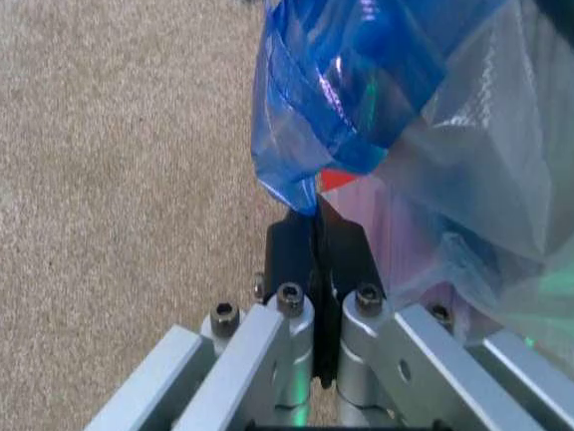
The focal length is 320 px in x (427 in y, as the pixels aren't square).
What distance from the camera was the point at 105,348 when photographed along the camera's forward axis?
0.892ft

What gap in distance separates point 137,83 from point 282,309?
0.303 meters

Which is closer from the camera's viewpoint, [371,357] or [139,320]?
[371,357]

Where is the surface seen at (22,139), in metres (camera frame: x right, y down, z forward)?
(-0.250, -0.054, 0.299)

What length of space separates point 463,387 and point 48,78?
0.390 m

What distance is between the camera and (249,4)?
354 millimetres

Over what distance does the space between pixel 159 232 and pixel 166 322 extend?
0.202 feet

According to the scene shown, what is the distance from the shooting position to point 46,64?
31.6 cm

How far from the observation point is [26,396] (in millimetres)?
258

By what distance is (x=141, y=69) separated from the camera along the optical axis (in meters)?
0.326

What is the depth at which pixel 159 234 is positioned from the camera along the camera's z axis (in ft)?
0.972

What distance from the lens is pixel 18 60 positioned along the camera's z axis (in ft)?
1.027

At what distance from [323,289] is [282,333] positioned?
0.081 feet

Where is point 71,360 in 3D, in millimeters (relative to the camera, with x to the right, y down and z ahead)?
(-182, 92, 267)

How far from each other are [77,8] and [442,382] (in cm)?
41.0

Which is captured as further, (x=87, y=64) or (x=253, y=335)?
(x=87, y=64)

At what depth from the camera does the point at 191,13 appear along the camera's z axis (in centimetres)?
34.4

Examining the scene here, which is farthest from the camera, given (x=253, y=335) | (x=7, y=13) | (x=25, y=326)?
(x=7, y=13)

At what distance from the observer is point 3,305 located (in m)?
0.269

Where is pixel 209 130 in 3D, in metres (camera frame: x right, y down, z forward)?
(-0.077, -0.064, 0.322)

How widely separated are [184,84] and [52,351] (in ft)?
0.712

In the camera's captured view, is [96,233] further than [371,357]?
Yes

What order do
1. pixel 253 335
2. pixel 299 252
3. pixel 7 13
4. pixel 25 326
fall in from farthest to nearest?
pixel 7 13 > pixel 25 326 > pixel 299 252 > pixel 253 335
